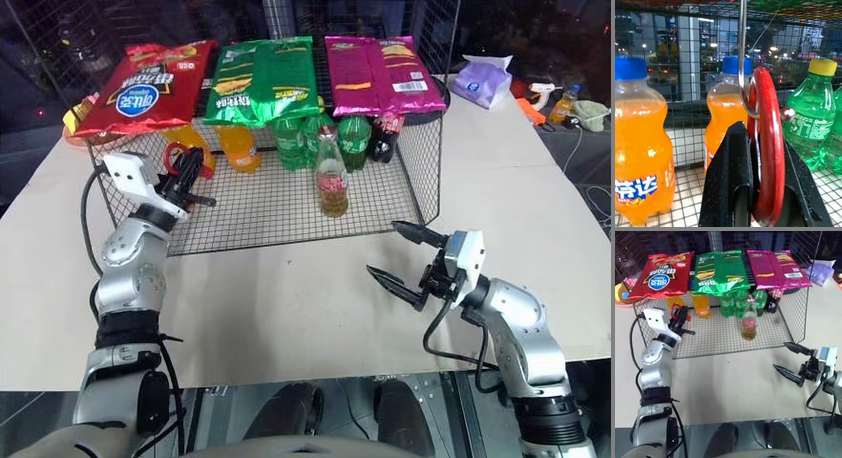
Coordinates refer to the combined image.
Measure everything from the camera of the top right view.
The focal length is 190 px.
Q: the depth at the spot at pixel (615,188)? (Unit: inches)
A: 6.7
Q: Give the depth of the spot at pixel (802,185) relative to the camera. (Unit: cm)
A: 6.2
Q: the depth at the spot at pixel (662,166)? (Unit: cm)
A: 17.9
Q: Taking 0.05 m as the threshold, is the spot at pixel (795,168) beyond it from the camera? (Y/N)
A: Y
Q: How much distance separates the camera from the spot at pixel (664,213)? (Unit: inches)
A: 8.2
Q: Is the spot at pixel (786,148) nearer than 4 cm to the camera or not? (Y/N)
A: N
